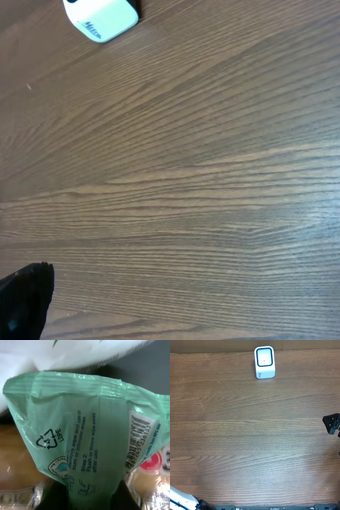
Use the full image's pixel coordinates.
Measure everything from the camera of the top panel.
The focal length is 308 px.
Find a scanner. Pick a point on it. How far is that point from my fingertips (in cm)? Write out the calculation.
Where the fingertips would meet: pixel (196, 281), depth ≈ 9.5 cm
Scanner: pixel (102, 15), depth ≈ 40.8 cm
Ahead = object depth - fingertip depth = 40.8 - 9.5 = 31.3 cm
Right of the fingertips ≈ -12.7 cm
Down from the fingertips ≈ -24.0 cm
Total distance = √(ahead² + right² + down²) = √(31.3² + (-12.7)² + (-24.0)²) = 41.4 cm
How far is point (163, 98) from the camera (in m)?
0.377
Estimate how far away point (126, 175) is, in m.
0.387
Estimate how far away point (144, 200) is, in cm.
36.5
